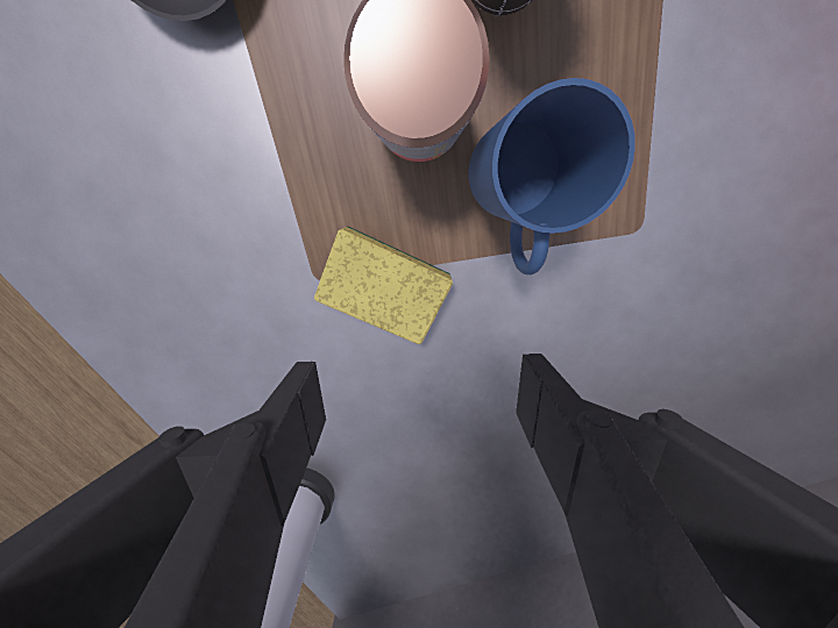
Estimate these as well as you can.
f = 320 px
**Going 30 cm along the direction the fingers point: short of the sponge at (x=382, y=285) still? (Y/N)**
N

**Move the end effector until it points at the point at (x=381, y=40) — how far in each direction, sideways and vertical?**
Correction is 1.7 cm to the left and 12.4 cm up.

**Give the up/down error between the gripper's forward axis and the can at (x=417, y=71), measured in the wrist camera view.**
A correction of 11.1 cm up.

**Which is the shorter reach from the fingertips, the point at (x=464, y=506) or the mug at (x=553, y=163)?**
closer: the mug at (x=553, y=163)

**Should you shift left or right to be lined up with the sponge at (x=382, y=285)?**
My answer: left.

**Is the point at (x=381, y=40) still farther away than 6 cm along the line the tool tip is pointing? (Y/N)**
Y

**If the gripper were to line up with the point at (x=224, y=285), would it shift left or right?**
Left, that's it.

